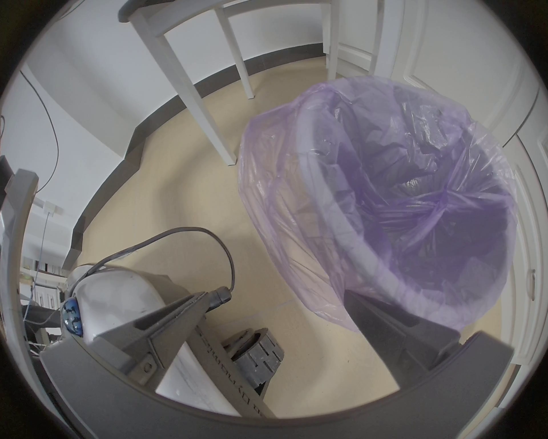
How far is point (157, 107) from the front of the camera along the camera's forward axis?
53.3 cm

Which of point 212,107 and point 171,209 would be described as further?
point 212,107

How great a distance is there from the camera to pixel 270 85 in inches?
20.84

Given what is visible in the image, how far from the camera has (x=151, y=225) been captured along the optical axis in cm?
41.1

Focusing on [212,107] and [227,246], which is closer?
[227,246]

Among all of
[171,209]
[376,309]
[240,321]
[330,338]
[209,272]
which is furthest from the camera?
[171,209]

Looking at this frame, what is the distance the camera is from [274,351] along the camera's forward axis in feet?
0.589

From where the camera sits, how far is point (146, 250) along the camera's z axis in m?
0.383

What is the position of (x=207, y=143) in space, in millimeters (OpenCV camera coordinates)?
(-238, -274, 466)

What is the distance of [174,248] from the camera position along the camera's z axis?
1.187 ft

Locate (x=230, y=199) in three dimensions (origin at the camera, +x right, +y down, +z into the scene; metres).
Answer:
(-0.112, -0.053, 0.370)

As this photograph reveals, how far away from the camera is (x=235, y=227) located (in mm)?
343

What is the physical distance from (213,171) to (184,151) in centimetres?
20.9

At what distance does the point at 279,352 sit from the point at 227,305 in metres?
0.154

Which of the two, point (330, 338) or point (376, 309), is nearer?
point (376, 309)

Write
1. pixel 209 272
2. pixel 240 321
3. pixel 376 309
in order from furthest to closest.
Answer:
pixel 209 272, pixel 240 321, pixel 376 309

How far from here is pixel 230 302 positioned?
11.48 inches

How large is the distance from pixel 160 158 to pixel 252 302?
26.19 inches

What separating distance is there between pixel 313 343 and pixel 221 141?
480 millimetres

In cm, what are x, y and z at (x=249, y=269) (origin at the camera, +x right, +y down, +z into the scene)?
(-5.2, 10.6, 30.7)

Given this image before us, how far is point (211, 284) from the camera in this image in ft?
1.030

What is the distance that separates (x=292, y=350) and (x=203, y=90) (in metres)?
1.095
